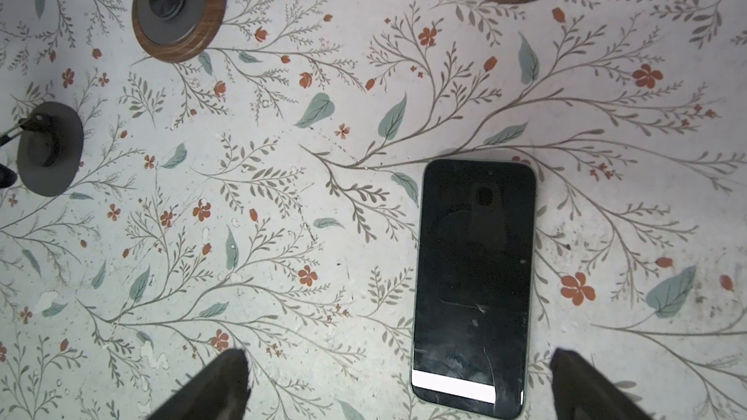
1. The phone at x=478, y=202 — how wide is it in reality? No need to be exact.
~7 centimetres
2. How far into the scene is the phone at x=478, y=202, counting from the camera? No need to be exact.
~21 centimetres
